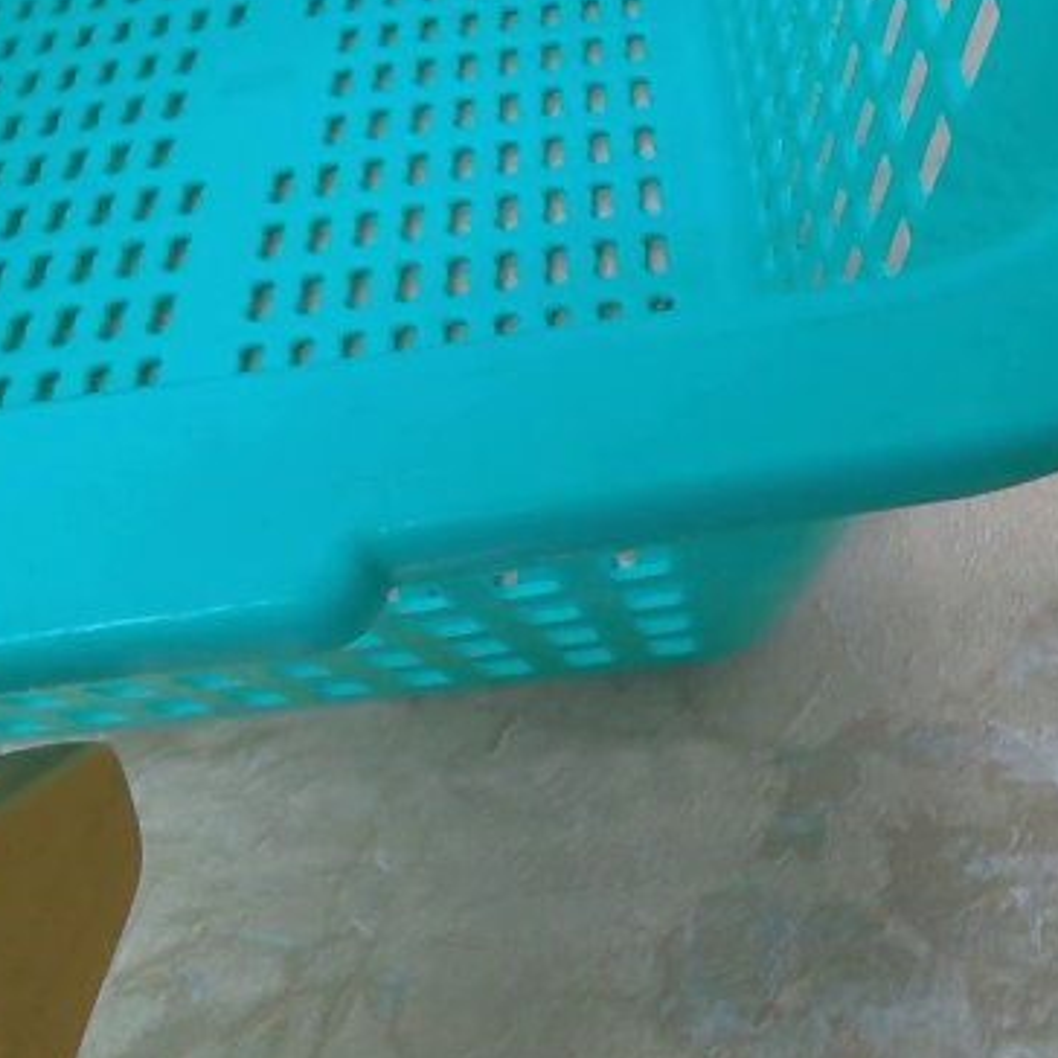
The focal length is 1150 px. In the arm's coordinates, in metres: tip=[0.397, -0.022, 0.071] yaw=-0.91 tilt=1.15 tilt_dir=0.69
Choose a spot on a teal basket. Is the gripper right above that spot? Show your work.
Teal basket: at (417, 175)
Going straight down, the gripper lands at: (704, 801)
Offset right in the picture ≈ -0.062 m
Offset up in the picture ≈ 0.144 m
Picture right, in the arm's axes = (cos(yaw), sin(yaw)) = (cos(-0.91), sin(-0.91)) = (0.614, -0.790)
Picture up, in the arm's axes = (-sin(yaw), cos(yaw)) = (0.790, 0.614)
Move = offset right · picture right + offset up · picture up = -0.062 · (0.614, -0.790) + 0.144 · (0.790, 0.614) = (0.076, 0.137) m
Goal = tip + move = (0.397, -0.022) + (0.076, 0.137) = (0.473, 0.115) m
Length of the move = √(0.076² + 0.137²) = 0.157 m
Lined up (within 0.02 m)? 0.157 ≥ 0.02, so no
